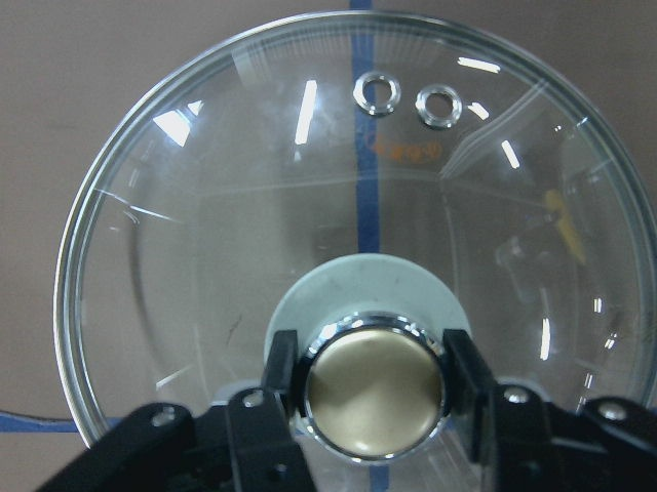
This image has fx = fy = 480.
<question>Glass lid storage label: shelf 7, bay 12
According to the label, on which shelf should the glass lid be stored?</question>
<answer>Shelf 7</answer>
<question>camera to the spot at pixel (x=215, y=165) distance pls
In centimetres, please. Use a full sentence.</question>
<answer>In camera coordinates, the spot at pixel (x=215, y=165) has a depth of 21.2 cm.</answer>
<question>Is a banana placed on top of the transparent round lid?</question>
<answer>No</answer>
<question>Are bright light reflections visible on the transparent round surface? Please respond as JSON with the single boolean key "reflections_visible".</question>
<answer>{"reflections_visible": true}</answer>
<question>i need the depth for the knob at (x=375, y=387)
In centimetres, please. Use a full sentence.</question>
<answer>The camera is separated from the knob at (x=375, y=387) by 13.6 cm.</answer>
<question>the depth at the spot at pixel (x=190, y=87)? In centimetres, please. Use a full sentence.</question>
<answer>Along the camera's viewing axis, the spot at pixel (x=190, y=87) is 19.5 cm out.</answer>
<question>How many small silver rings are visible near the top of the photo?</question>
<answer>Two</answer>
